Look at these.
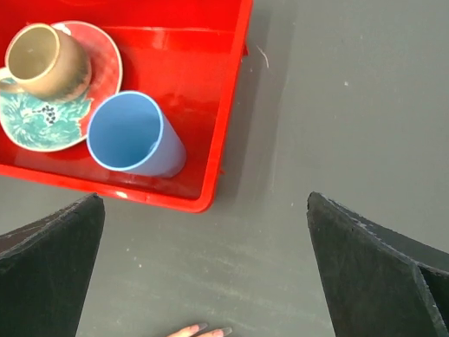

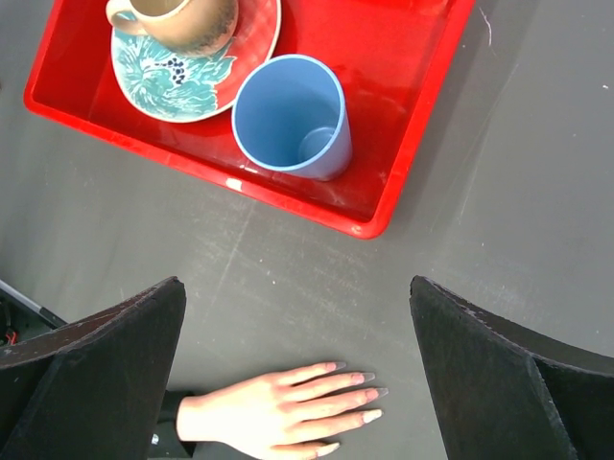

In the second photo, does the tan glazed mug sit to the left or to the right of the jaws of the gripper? left
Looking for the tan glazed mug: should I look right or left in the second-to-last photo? left
